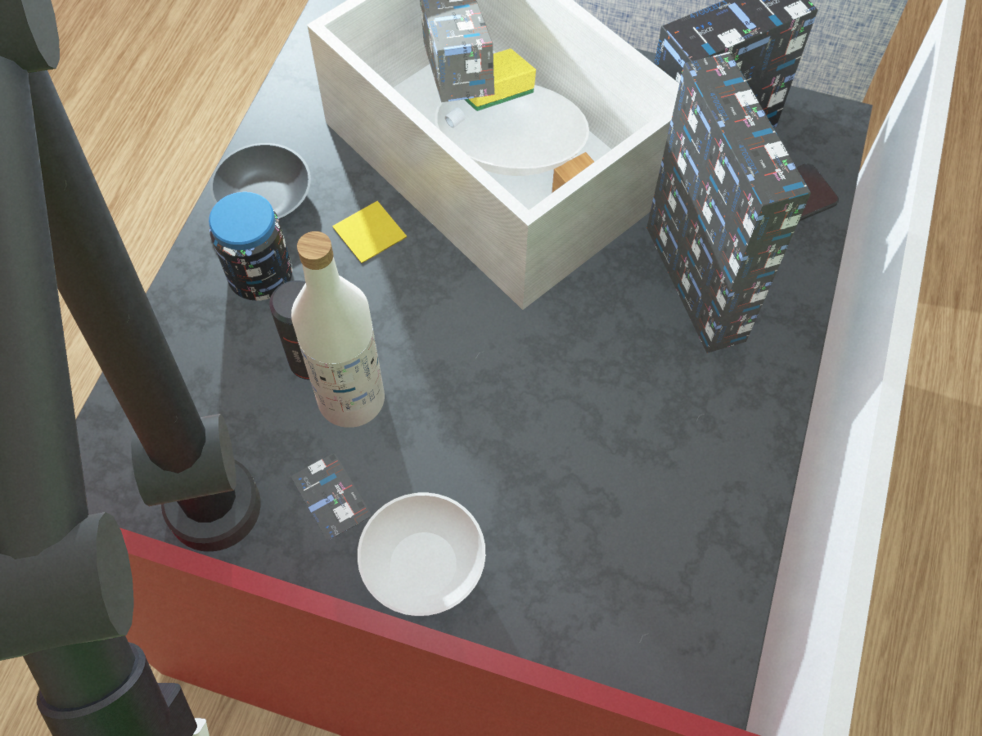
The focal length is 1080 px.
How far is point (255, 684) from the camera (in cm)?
149.2
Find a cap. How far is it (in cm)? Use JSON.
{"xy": [455, 117], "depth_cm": 134.1}
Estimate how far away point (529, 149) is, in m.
1.369
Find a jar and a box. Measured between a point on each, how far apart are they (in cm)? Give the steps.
Jar: at (250, 245), depth ≈ 118.5 cm
Box: at (723, 201), depth ≈ 108.5 cm
Difference in the image plane ≈ 49.8 cm
Depth difference = 118.5 − 108.5 = 10.0 cm
Straight-line distance = √(difference in the image plane² + depth difference²) = √(49.8² + 10.0²) = 50.8 cm
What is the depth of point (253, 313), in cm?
127.5
